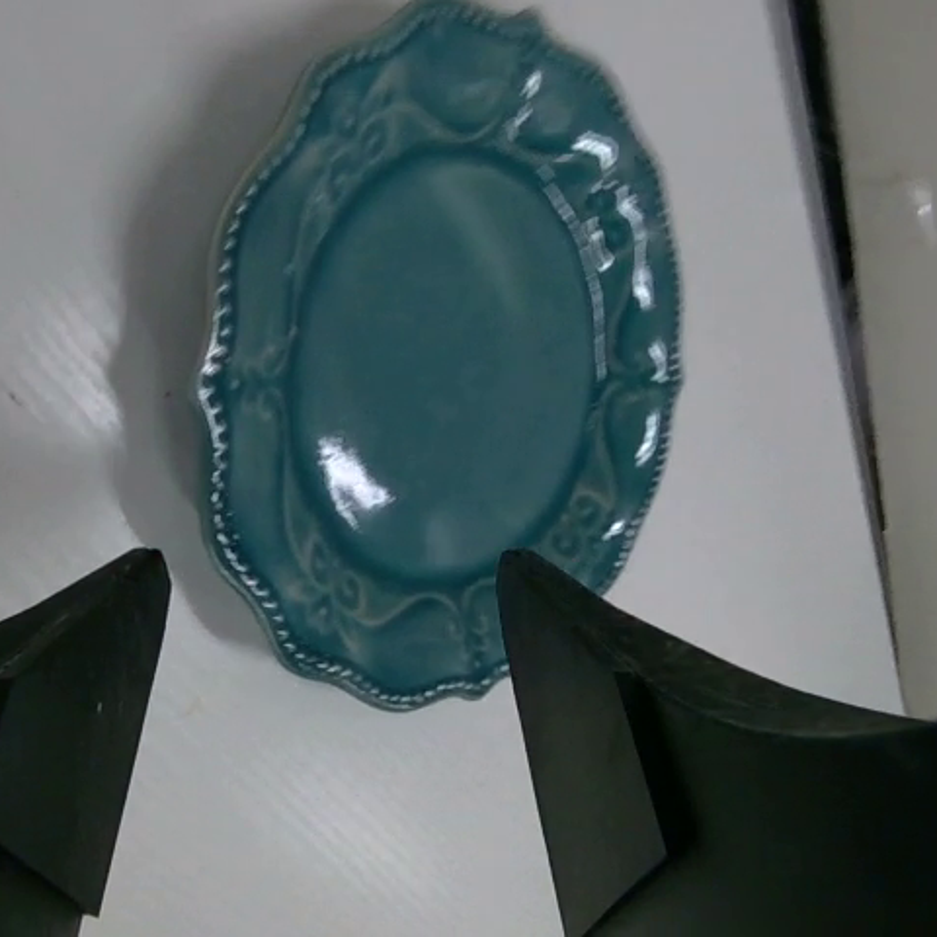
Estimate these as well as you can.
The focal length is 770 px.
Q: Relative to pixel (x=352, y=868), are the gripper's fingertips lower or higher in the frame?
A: higher
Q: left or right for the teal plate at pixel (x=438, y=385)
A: right
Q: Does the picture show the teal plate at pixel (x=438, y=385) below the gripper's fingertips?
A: no
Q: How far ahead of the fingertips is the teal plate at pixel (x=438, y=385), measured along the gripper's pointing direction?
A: approx. 8.5 cm
